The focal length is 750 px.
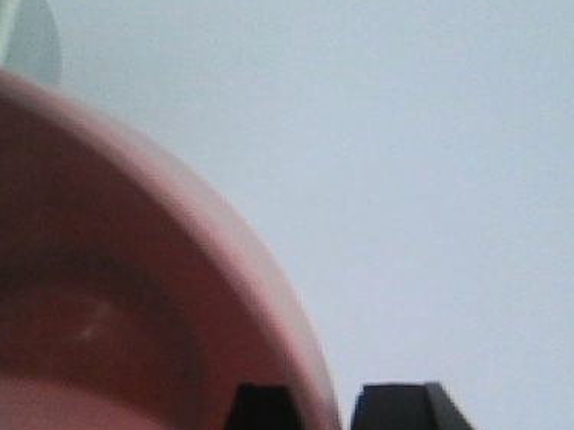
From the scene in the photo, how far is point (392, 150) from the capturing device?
0.406 metres

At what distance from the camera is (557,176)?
430 millimetres

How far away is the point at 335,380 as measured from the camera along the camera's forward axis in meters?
0.379

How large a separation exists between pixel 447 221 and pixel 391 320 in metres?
0.064

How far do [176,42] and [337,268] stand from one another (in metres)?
0.140

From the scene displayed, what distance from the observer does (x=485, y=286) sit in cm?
40.8

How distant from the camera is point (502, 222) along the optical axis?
16.39 inches

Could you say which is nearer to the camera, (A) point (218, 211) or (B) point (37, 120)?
(B) point (37, 120)

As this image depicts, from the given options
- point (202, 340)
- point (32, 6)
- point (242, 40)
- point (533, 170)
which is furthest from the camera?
point (533, 170)

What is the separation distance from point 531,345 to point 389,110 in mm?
151

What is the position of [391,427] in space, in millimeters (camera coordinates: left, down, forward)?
(-14, 28, 97)

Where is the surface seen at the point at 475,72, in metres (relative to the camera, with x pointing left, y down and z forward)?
(-0.107, -0.081, 0.426)

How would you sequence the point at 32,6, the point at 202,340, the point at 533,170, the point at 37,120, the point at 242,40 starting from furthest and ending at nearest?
the point at 533,170, the point at 242,40, the point at 32,6, the point at 202,340, the point at 37,120

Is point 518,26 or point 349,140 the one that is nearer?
point 349,140

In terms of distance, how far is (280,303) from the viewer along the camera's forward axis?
1.201 feet

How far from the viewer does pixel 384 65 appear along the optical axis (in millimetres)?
412

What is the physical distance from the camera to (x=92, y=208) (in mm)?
151

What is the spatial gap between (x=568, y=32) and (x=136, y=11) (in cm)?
24.9

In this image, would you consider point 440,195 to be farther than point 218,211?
Yes

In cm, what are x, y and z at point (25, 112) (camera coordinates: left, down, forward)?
(4.4, -1.7, 13.2)

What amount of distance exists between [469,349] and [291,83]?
0.560 feet

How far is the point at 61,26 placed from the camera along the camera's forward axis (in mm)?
370
